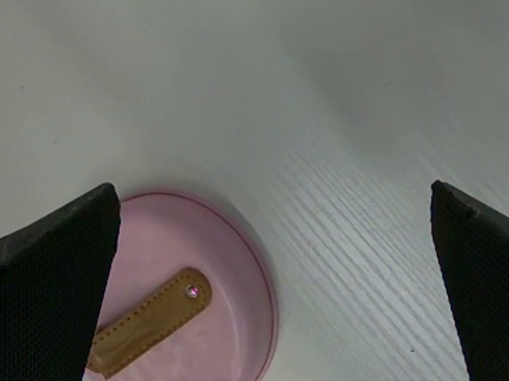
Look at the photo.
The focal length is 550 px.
**How far is the tan-brown handle from my fingertips, in cm? Leave out the unit.**
10.9

